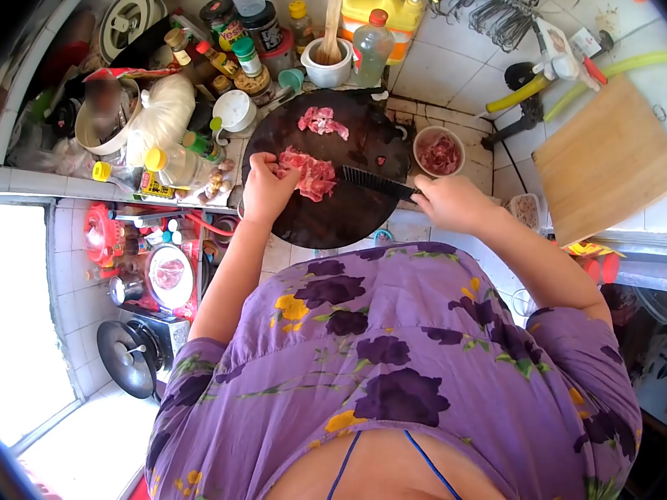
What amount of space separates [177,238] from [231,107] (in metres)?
0.509

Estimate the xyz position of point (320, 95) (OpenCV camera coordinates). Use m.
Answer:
(-0.032, -0.338, 0.490)

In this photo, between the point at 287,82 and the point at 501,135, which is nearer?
the point at 287,82

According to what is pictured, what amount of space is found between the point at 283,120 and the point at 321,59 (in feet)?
0.533

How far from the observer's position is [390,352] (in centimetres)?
19.2

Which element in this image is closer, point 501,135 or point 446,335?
point 446,335

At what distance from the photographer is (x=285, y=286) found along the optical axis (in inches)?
10.32

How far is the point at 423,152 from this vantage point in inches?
28.52

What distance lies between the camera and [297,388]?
178mm

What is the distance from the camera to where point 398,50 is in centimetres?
39.7

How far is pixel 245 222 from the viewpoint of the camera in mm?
364

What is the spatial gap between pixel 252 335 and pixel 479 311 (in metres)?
0.210

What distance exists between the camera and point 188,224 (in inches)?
31.89

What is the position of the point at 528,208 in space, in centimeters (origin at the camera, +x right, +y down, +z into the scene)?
(48.0, -10.0, 49.3)

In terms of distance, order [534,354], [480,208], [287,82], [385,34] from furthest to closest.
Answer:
[287,82]
[385,34]
[480,208]
[534,354]

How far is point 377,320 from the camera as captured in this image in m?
0.215

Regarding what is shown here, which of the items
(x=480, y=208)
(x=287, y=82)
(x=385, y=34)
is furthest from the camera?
(x=287, y=82)

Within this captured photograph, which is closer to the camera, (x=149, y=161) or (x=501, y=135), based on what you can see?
(x=149, y=161)

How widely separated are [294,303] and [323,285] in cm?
3.6

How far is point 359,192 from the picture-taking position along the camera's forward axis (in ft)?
1.516

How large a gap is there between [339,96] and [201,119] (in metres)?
0.298

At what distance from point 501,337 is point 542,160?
47.3cm

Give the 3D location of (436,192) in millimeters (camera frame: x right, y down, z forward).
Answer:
(143, -80, 332)
